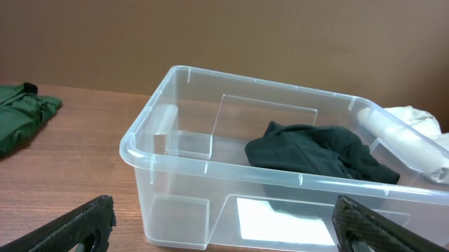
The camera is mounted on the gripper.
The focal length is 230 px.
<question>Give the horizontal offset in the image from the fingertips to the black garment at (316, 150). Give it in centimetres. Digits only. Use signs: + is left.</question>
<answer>-14.5</answer>
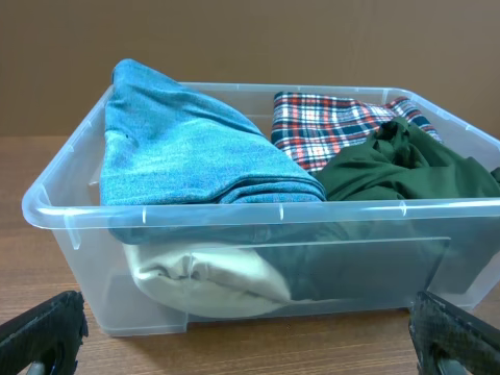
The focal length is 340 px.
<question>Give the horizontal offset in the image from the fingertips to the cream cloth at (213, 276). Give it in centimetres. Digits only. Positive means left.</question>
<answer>+2.5</answer>
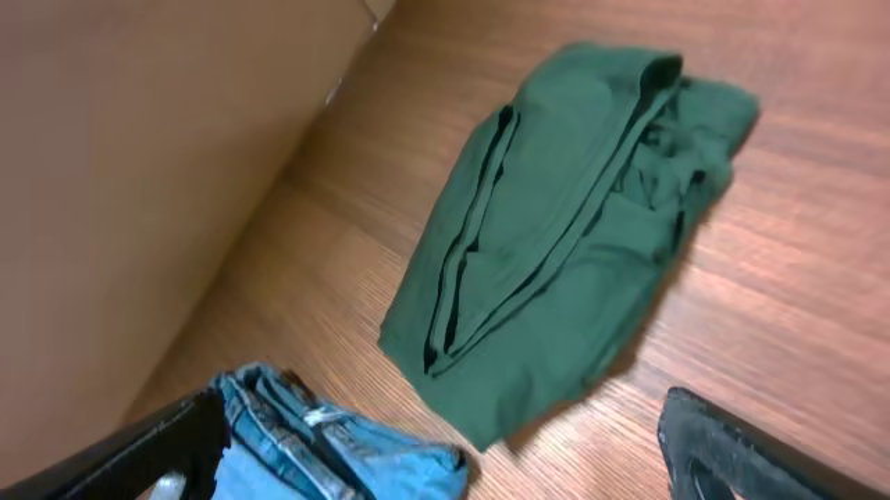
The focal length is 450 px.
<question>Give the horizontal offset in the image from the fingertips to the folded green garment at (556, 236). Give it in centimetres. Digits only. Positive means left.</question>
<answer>-5.6</answer>
